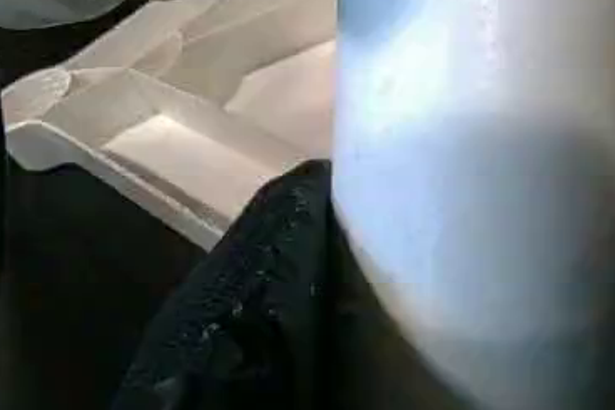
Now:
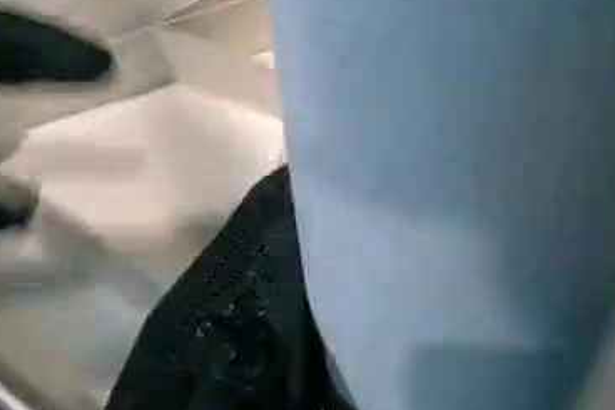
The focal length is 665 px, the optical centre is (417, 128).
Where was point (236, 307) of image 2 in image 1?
on the gripper
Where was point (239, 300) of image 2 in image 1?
on the gripper
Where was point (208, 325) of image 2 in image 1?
on the gripper
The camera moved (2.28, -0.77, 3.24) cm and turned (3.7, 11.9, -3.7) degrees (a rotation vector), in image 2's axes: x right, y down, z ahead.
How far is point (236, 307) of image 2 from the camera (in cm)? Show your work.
Same point in image 1: it moves with the camera, so can't triangulate
Estimated depth ≈ 6.8 cm
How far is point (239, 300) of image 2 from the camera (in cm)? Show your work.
Same point in image 1: it moves with the camera, so can't triangulate
Estimated depth ≈ 6.8 cm
